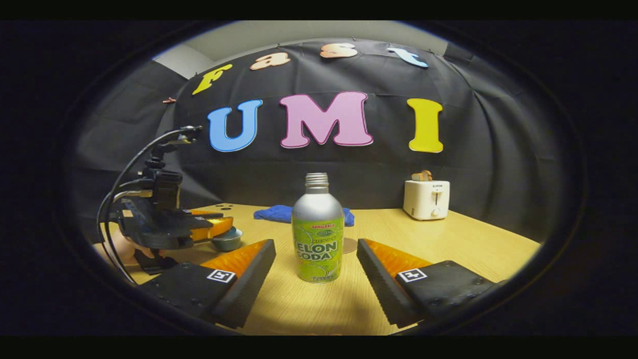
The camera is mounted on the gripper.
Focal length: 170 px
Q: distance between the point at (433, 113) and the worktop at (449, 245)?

62.3 cm

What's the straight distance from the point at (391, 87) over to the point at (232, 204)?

102.2 cm

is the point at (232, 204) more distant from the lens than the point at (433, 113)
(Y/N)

Y

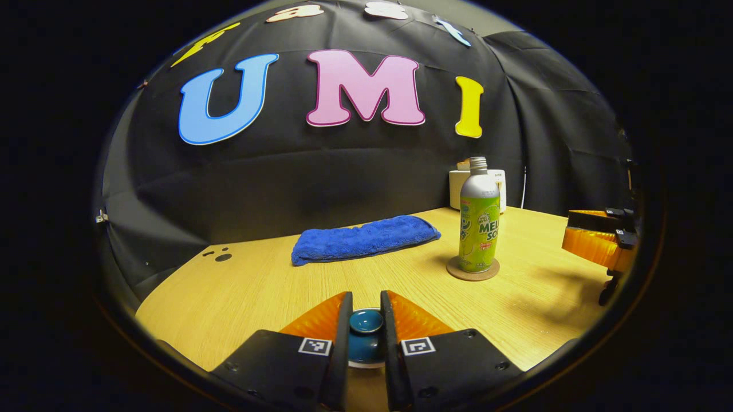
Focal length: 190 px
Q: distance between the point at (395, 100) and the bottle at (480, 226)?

47.5 cm

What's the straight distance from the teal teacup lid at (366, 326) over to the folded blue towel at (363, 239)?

32.0 cm

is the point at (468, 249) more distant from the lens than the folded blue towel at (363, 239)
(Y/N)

N

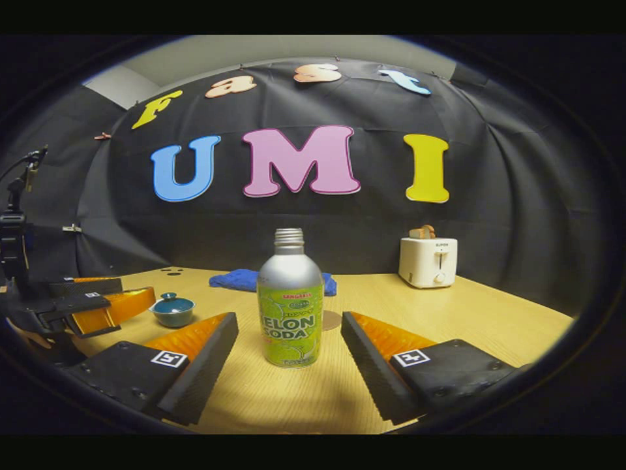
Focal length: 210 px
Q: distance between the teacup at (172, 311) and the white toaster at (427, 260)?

61.7 cm

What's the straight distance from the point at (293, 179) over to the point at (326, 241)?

25.7 cm

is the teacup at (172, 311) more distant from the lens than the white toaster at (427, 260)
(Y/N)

N

